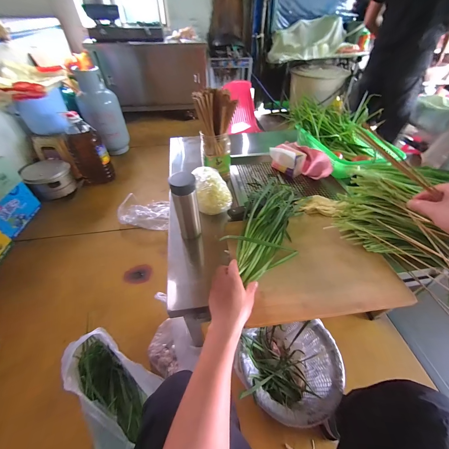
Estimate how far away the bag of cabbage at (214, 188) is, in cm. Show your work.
Opposite edges: (206, 166), (216, 215)
Real size ≈ 16.2 cm
Size in pixels = √((216 - 206)² + (215 - 166)²) = 50 px
Focal length ≈ 200 px
Distance from the camera = focal length · real size / size in pixels = 200 · 16.2 / 50 = 64.8 cm
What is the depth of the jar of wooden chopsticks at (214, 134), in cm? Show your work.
Opposite edges: (213, 88), (227, 181)
Real size ≈ 31.8 cm
Size in pixels = √((227 - 213)² + (181 - 88)²) = 94 px
Distance from the camera = focal length · real size / size in pixels = 200 · 31.8 / 94 = 67.7 cm
